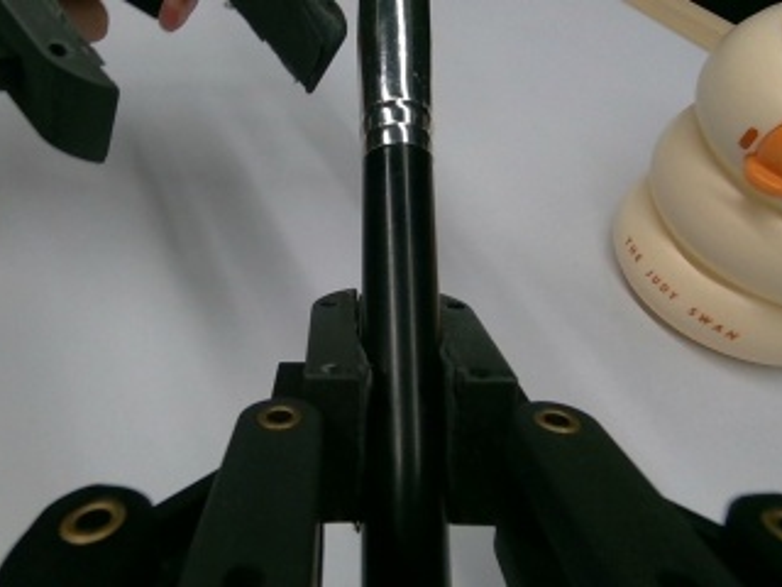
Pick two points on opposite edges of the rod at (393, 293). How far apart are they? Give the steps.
Actual span ~ 1.2 cm
Edge pixels: (362, 294), (437, 292)
Span in pixels = sqrt((437 - 362)**2 + (294 - 292)**2) = 75 px
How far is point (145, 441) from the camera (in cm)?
18.9
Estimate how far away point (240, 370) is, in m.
0.205
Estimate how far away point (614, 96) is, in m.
0.307
